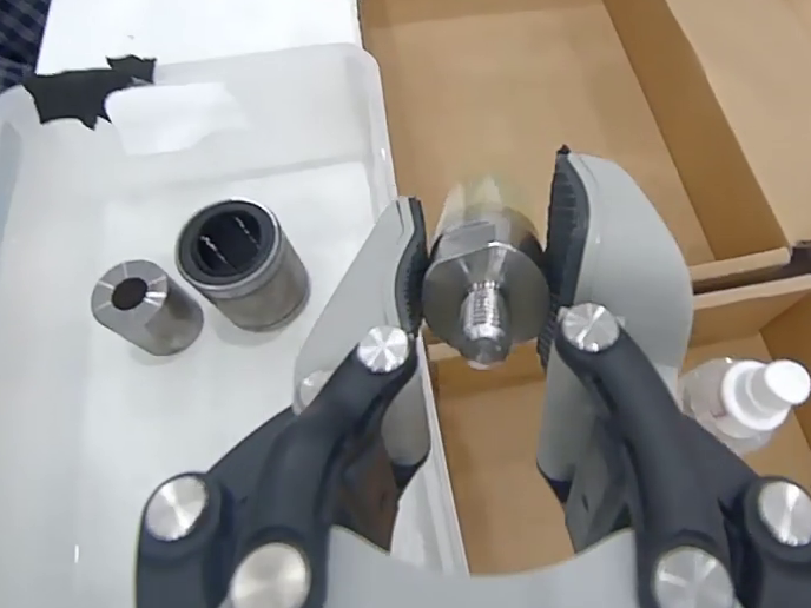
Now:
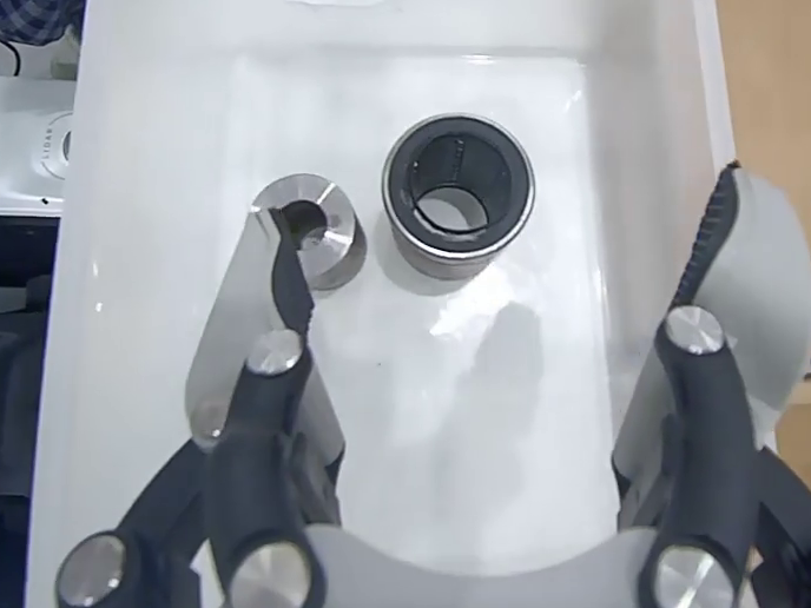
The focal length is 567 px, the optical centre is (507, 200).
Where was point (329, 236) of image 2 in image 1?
[149, 298]
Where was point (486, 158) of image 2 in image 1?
[251, 226]
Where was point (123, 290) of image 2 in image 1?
out of view
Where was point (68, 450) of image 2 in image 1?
out of view
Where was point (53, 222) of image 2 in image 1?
hidden
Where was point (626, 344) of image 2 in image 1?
hidden
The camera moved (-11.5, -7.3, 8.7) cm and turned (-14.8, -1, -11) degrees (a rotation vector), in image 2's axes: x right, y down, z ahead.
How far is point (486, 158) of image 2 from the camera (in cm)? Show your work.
Same point in image 1: (251, 226)
Lens distortion: small
Without the rotation = (251, 226) rotated by (14.8, 1, 11) degrees = (269, 29)
Disparity in x = 269 - 486 = -217 px
Pixels from centre = 269 - 507 = -238 px
Depth = (focal length * move right - pixels from centre * move ahead) / disparity = (567 * (-11.5) - (-238) * 8.7) / (-217) = (-6520.5 - (-2070.6)) / (-217) = -4449.9 / (-217) = 20.5 cm
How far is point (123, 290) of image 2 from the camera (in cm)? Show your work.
Same point in image 1: out of view, so can't triangulate
Estimated depth ≈ 17.1 cm
